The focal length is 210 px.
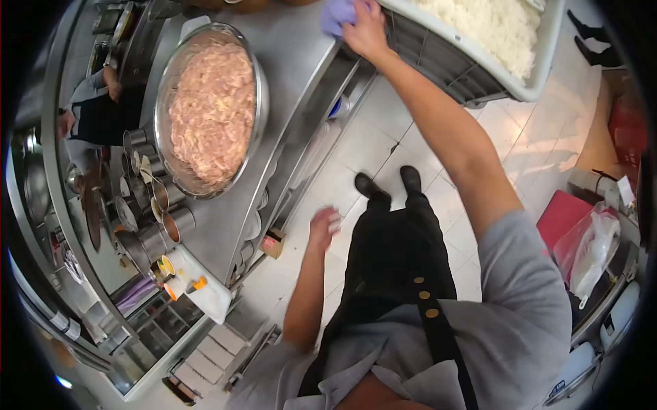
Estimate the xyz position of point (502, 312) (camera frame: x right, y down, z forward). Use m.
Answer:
(0.158, 0.103, 0.124)

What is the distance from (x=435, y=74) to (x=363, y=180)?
756 mm

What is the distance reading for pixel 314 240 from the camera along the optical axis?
0.54m

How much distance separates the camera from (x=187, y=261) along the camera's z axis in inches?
27.71

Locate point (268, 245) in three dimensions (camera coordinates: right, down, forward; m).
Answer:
(-0.382, 0.283, 1.255)

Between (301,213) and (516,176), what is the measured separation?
59.39 inches

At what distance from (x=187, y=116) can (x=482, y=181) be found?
558 millimetres

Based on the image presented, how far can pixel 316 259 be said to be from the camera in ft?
1.65

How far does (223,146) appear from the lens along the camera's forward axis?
0.38m

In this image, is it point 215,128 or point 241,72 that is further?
point 215,128

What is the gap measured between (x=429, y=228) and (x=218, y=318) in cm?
101.5

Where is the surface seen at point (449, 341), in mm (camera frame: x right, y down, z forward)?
(120, 143, 151)

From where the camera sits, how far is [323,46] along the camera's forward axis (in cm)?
34.1

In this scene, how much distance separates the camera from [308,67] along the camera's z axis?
0.37 metres

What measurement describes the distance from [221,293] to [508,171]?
164.1cm

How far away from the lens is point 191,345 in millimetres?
1208

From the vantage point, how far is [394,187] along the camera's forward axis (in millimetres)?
1240

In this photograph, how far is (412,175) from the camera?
106.8 cm

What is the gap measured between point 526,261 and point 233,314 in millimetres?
2934
